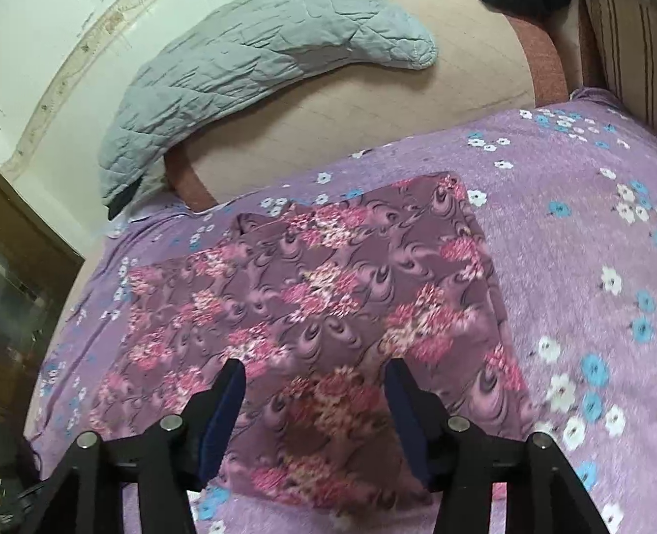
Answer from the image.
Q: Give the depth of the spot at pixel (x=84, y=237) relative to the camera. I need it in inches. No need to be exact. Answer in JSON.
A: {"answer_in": 39}
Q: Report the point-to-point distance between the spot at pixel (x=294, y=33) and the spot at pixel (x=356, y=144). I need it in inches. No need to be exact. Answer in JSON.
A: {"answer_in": 8}
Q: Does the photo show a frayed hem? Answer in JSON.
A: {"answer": false}
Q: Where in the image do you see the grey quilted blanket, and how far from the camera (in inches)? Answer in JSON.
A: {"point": [238, 76], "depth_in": 14}
